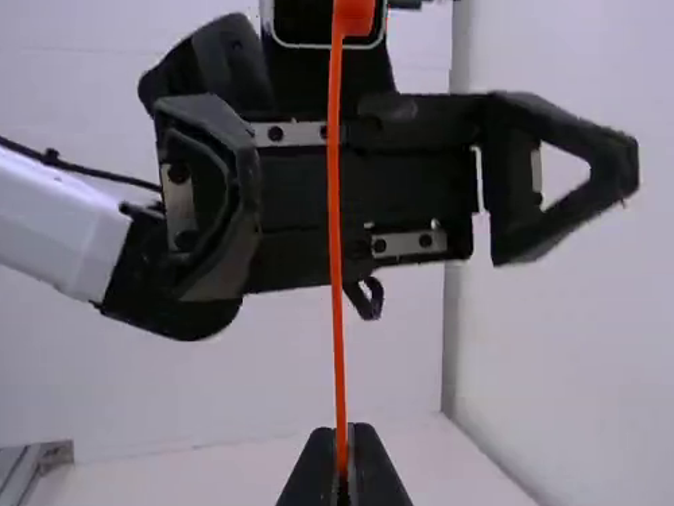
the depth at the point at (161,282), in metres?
0.258 metres
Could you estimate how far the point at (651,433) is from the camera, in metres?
0.559 metres
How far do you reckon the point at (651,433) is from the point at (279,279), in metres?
0.549 metres
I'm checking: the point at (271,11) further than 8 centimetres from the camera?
Yes
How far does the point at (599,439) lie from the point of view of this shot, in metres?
0.630 metres
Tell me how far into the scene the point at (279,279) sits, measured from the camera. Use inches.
7.4 inches
